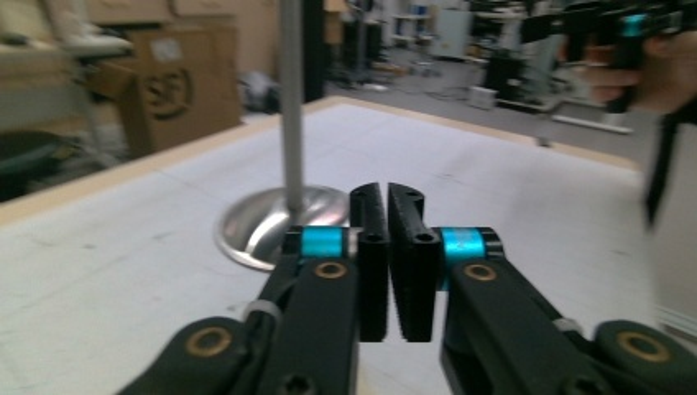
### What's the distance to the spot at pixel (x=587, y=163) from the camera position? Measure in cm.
50.6 centimetres

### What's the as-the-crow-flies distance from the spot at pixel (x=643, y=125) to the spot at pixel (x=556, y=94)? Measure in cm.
77.2 centimetres

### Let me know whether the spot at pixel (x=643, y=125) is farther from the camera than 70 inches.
yes

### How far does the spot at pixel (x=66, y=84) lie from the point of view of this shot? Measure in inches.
63.0 inches

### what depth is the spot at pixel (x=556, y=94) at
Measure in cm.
335.1 centimetres

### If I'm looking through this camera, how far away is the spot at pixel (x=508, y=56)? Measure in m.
2.894 metres

